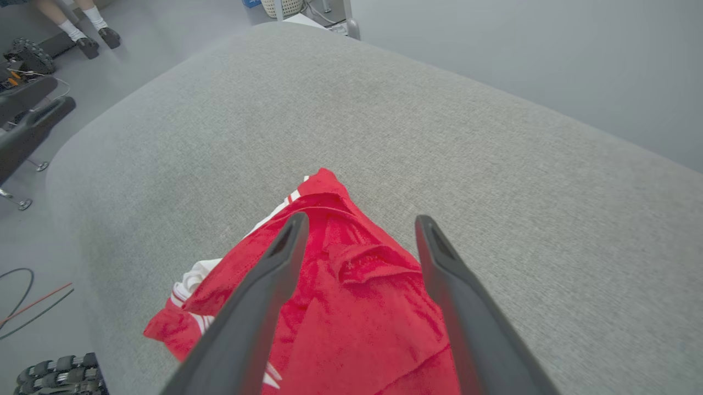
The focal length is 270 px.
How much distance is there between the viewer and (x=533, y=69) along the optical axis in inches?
17.96

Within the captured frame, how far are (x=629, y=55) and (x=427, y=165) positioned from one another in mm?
367

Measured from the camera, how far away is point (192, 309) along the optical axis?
17.5cm

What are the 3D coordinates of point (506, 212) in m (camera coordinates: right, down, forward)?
(0.129, 0.013, 0.221)

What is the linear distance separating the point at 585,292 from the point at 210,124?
0.416 meters

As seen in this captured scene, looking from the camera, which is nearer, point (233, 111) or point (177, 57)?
point (233, 111)

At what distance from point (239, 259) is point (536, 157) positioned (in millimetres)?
273

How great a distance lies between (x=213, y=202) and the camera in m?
0.278

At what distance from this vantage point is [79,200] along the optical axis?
338 millimetres

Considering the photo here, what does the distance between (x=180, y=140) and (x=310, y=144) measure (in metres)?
0.182

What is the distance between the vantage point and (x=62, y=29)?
161.5 cm

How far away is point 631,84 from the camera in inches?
14.50

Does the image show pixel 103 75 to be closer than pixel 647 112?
No

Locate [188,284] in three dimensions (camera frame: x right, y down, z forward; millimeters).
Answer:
(-120, 65, 197)

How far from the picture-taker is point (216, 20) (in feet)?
5.224

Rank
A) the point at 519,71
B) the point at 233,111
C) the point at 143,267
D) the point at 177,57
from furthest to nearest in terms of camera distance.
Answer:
1. the point at 177,57
2. the point at 519,71
3. the point at 233,111
4. the point at 143,267

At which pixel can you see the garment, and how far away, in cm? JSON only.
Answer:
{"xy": [357, 307], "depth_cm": 17.2}

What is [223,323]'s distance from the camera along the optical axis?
6.5 centimetres
